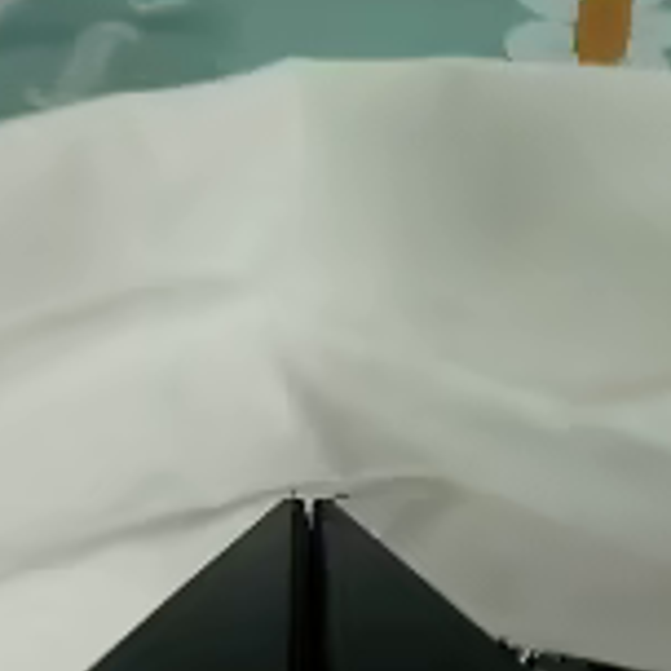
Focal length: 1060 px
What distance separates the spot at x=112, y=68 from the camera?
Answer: 9.9 inches
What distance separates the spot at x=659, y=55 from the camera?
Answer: 16.9 inches
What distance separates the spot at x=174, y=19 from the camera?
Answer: 10.2 inches
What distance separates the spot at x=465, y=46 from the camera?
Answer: 13.5 inches
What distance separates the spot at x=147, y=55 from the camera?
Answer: 10.1 inches
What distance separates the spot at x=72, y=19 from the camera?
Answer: 9.5 inches
